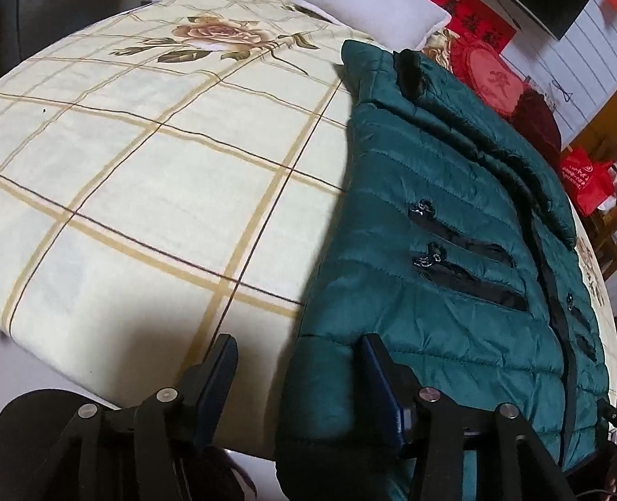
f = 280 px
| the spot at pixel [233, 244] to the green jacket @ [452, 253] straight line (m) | 0.135 |
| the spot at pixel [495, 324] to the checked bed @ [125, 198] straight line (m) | 0.232 |
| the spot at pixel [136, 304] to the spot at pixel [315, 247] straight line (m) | 0.103 |
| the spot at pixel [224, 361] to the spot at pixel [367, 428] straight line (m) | 0.060 |
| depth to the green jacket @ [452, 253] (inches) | 6.6 |
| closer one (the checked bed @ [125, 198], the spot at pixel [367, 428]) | spot at pixel [367, 428] |
